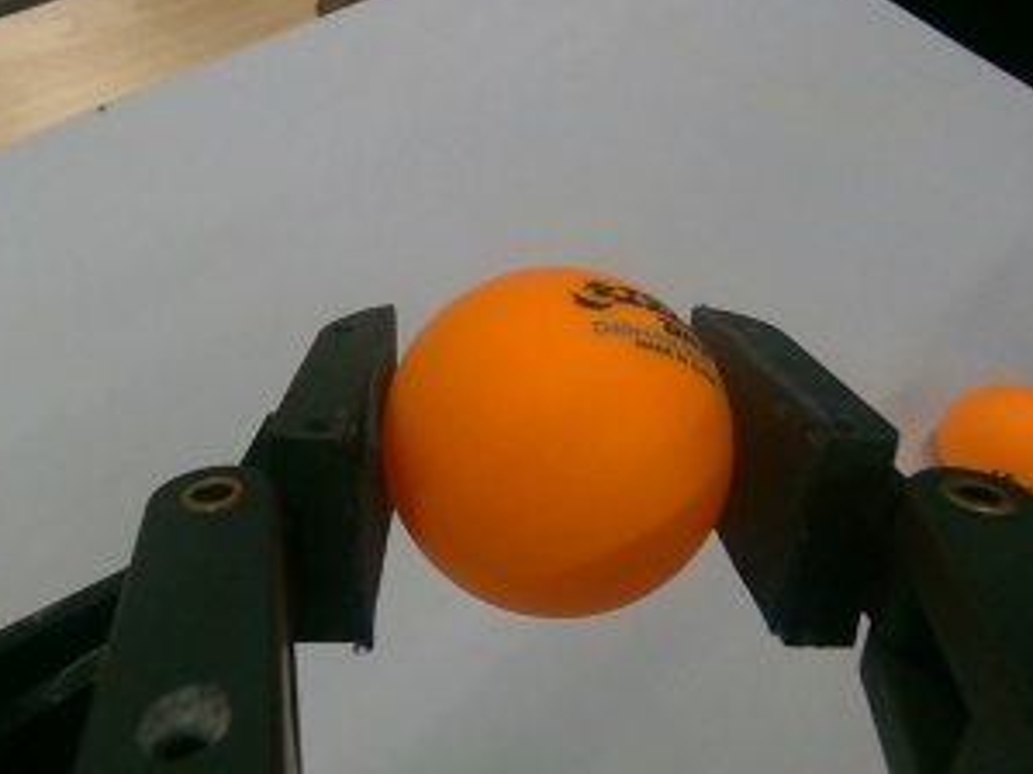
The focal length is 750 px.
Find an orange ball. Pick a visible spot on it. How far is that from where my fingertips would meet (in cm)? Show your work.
Where the fingertips would meet: at (533, 372), depth: about 11.2 cm
Orange ball: at (554, 433), depth: about 8.0 cm
Ahead = object depth - fingertip depth = 8.0 - 11.2 = -3.2 cm
Right of the fingertips: about -0.1 cm
Down from the fingertips: about 0.6 cm
Straight-line distance = sqrt(ahead^2 + right^2 + down^2) = sqrt((-3.2)^2 + (-0.1)^2 + 0.6^2) = 3.3 cm
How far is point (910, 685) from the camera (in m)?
0.069
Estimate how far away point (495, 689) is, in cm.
21.3
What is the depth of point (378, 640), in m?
0.215
